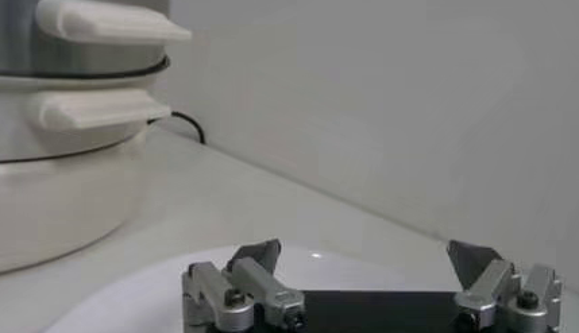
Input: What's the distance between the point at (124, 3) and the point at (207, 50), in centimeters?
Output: 32.8 cm
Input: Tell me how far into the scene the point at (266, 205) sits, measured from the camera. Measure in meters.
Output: 0.527 m
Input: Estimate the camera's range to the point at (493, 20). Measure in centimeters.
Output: 44.1 cm
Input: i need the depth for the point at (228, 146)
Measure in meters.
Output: 0.661 m
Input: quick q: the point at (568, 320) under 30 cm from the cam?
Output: No
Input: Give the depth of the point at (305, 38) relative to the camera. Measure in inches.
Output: 22.1 in
